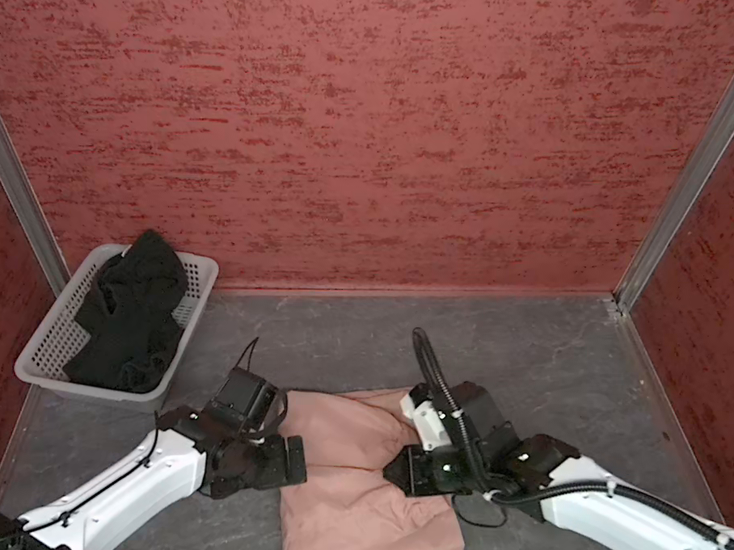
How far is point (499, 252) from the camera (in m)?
1.185
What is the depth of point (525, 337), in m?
1.169
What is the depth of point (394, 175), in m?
1.040
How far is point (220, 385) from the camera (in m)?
1.098
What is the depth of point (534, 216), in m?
1.118
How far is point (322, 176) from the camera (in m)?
1.041
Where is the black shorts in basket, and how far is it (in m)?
(144, 283), 1.130 m
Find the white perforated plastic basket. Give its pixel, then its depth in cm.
(199, 271), 116.7 cm
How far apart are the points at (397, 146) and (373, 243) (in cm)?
21.8
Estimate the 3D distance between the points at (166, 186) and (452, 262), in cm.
58.1
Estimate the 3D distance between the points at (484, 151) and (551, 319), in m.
0.400
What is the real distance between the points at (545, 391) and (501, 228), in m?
0.322
